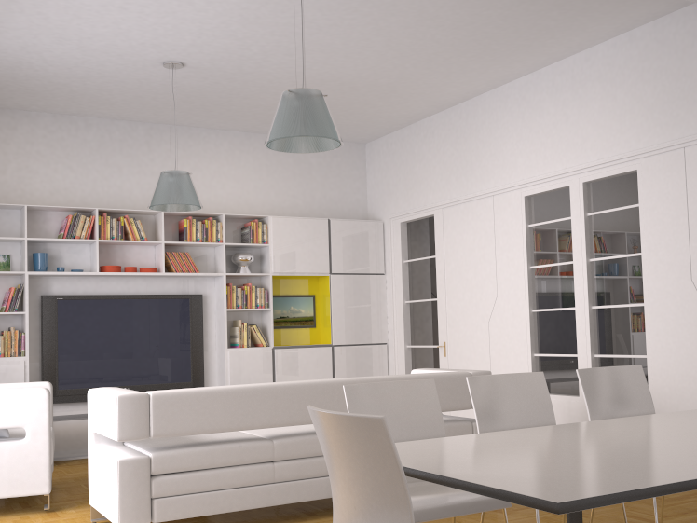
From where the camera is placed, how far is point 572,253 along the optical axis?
7.23 metres

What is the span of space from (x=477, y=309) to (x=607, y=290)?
1.72 m

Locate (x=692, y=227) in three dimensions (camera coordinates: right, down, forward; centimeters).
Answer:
(255, -25, 607)

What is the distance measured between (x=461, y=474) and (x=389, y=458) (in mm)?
299

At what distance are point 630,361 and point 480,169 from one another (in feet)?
8.58

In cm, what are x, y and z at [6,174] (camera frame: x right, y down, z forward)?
(-341, -86, 837)

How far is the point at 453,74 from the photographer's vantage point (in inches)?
301

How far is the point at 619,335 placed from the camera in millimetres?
6737

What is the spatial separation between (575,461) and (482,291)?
18.7 feet

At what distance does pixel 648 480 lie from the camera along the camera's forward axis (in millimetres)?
2245

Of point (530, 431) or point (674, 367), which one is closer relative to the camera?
point (530, 431)

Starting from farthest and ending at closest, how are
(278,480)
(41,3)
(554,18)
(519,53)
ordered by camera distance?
1. (519,53)
2. (554,18)
3. (41,3)
4. (278,480)

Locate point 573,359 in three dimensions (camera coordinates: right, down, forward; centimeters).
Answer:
(198, 86, 719)

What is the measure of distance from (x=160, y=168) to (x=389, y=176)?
8.71 ft

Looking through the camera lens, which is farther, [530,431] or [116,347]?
[116,347]

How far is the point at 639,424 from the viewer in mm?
3488

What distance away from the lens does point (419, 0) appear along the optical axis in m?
5.94

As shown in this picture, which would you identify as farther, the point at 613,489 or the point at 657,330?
the point at 657,330

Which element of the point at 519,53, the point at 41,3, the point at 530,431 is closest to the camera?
the point at 530,431

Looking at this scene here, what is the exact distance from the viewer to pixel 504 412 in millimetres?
3926

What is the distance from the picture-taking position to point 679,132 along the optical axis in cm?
619

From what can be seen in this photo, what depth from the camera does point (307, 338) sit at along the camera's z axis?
31.8 feet

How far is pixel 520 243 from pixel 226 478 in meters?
4.03
